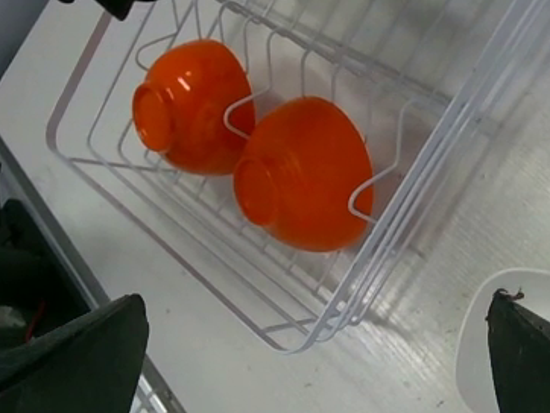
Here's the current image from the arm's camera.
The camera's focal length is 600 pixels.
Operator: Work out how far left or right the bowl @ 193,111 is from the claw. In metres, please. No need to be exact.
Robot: left: 0.10
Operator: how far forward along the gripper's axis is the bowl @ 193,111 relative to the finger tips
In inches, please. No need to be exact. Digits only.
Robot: 11
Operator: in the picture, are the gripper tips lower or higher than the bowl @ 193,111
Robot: lower
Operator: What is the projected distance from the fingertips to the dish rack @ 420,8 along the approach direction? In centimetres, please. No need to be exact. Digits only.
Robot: 36
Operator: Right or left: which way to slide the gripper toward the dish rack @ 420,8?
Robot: right
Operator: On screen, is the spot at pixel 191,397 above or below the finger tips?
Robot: below
